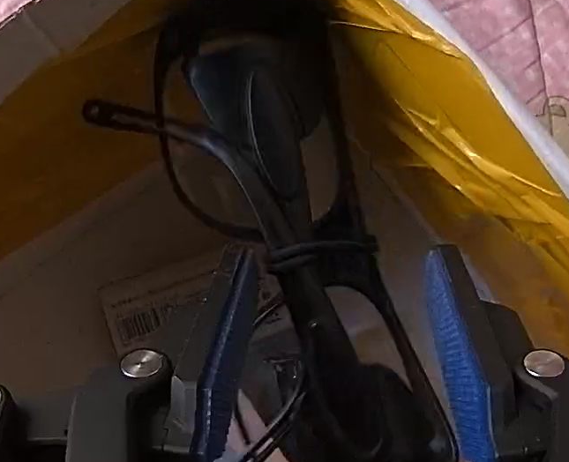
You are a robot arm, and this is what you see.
Quick one: depth of the spot at pixel 472,300? In centimeters, please. Tell me briefly.
Estimated at 9.9 centimetres.

Estimate how far the spot at pixel 533,363 lies from the spot at pixel 142,88 in the physical scene. In centimeters, please. Tell me briefly.
Just about 13.4 centimetres.

Work out how far the spot at pixel 327,228 is from the spot at pixel 410,146. In centimeters, please. Tell me briefly.
That's roughly 3.9 centimetres.

Camera-to-spot at pixel 142,88 range? In centimeters, please. Tell me briefly.
Depth: 16.1 centimetres.

What depth does the camera see the spot at pixel 201,364 at? In centimeters, please. Tell me briefly.
About 8.7 centimetres from the camera.

